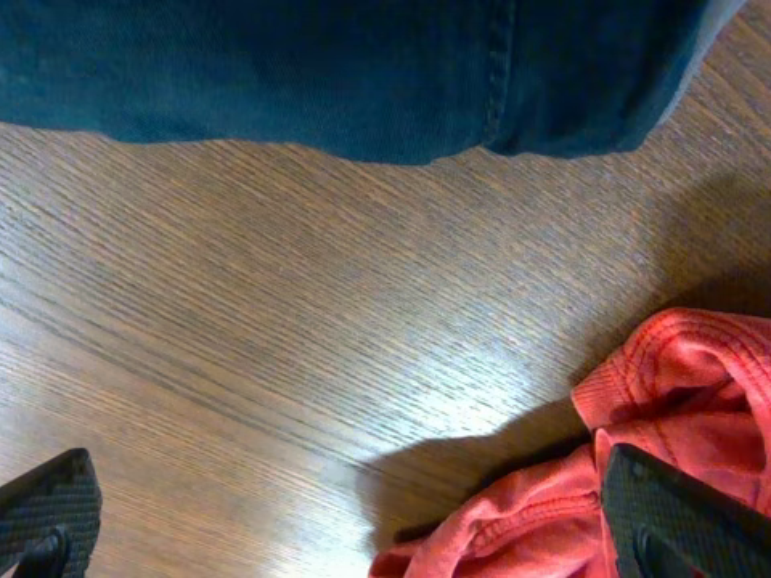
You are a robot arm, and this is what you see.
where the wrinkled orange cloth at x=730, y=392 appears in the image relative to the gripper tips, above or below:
above
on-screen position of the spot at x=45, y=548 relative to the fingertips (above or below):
below
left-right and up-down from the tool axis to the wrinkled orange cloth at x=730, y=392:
116 millimeters right, 25 millimeters down
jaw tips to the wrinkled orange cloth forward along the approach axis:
58 millimeters
